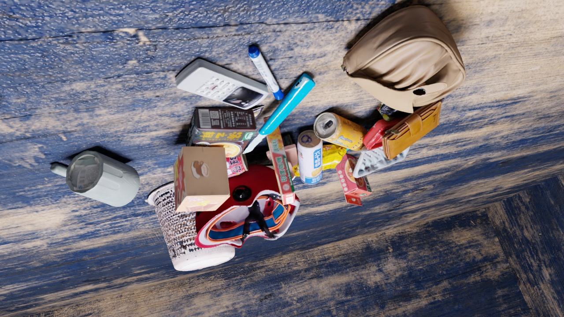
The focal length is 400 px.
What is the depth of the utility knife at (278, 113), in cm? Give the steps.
Edges: (310, 76), (248, 152)
Physical size across the view ≈ 17.3 cm
Apparent size = √((310 - 248)² + (152 - 76)²) = 98 px
Depth = focal length · physical size / apparent size = 400 · 17.3 / 98 = 70.6 cm
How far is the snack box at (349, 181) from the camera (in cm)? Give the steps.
Edges: (345, 154), (362, 205)
Physical size across the view ≈ 14.7 cm
Apparent size = √((362 - 345)² + (205 - 154)²) = 54 px
Depth = focal length · physical size / apparent size = 400 · 14.7 / 54 = 108.9 cm
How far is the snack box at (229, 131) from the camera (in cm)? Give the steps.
Edges: (188, 131), (256, 131)
Physical size across the view ≈ 12.3 cm
Apparent size = 256 - 188 = 68 px
Depth = focal length · physical size / apparent size = 400 · 12.3 / 68 = 72.4 cm
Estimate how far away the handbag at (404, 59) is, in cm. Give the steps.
Edges: (366, 91), (445, 25)
Physical size across the view ≈ 15.9 cm
Apparent size = √((445 - 366)² + (91 - 25)²) = 103 px
Depth = focal length · physical size / apparent size = 400 · 15.9 / 103 = 61.7 cm
